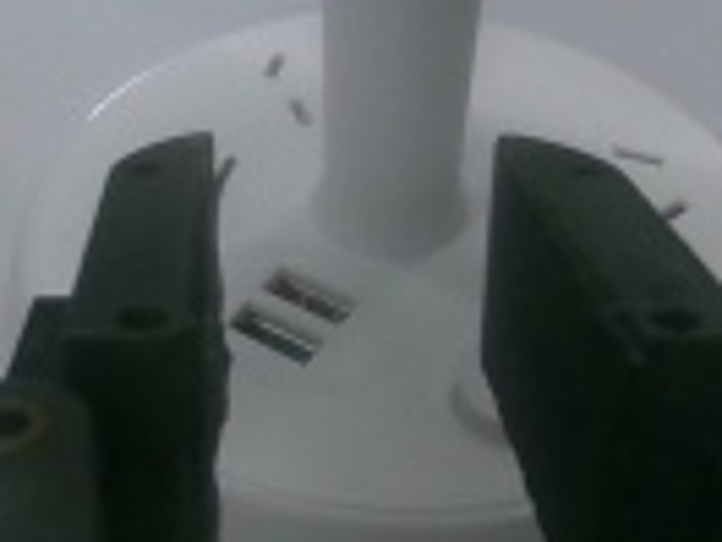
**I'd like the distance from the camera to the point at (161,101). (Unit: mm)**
approximately 203 millimeters

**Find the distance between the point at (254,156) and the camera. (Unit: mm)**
approximately 193 millimeters

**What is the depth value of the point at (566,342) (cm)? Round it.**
approximately 9 centimeters

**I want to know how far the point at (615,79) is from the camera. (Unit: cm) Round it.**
approximately 21 centimeters

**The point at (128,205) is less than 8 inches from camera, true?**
yes

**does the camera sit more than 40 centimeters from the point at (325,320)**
no

